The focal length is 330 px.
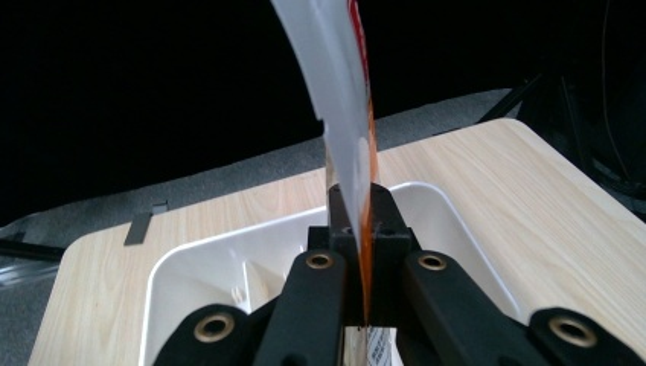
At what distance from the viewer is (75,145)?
38.81 inches

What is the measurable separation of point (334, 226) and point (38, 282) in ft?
5.032

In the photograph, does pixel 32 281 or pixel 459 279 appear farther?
pixel 32 281

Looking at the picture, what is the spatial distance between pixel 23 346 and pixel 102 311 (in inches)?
41.91

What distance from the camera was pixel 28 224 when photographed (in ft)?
4.321

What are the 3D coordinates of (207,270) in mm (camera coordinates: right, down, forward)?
(-98, 75, 282)

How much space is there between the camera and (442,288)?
0.062m

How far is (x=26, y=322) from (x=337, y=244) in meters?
1.466

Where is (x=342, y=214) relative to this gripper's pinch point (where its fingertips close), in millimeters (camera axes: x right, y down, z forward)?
(-4, 2, -25)

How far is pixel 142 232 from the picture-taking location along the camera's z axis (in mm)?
392

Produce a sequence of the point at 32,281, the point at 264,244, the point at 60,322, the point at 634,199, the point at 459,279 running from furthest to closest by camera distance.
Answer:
the point at 32,281 > the point at 634,199 > the point at 60,322 > the point at 264,244 > the point at 459,279

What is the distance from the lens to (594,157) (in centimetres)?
111.3

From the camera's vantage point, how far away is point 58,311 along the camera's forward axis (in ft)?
1.105

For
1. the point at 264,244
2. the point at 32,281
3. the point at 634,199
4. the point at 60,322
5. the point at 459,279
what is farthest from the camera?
the point at 32,281

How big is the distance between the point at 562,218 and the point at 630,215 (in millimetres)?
64

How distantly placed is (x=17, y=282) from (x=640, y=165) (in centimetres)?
209.0

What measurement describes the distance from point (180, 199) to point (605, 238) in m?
1.210

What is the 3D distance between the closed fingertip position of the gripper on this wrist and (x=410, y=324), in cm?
4.9

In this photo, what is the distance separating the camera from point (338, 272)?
2.67 inches

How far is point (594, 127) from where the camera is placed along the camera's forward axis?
1084mm

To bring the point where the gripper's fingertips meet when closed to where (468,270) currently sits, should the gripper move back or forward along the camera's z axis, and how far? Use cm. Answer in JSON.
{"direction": "forward", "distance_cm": 13.3}

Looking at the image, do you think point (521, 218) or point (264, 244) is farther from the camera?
point (521, 218)

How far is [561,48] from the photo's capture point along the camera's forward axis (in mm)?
1041

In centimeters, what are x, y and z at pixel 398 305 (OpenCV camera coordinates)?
(1.8, 2.9, 7.8)

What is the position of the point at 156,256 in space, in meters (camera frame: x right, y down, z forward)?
(-0.186, 0.083, 0.368)

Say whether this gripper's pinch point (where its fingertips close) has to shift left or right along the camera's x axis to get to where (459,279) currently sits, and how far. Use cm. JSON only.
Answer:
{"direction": "right", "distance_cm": 1.8}
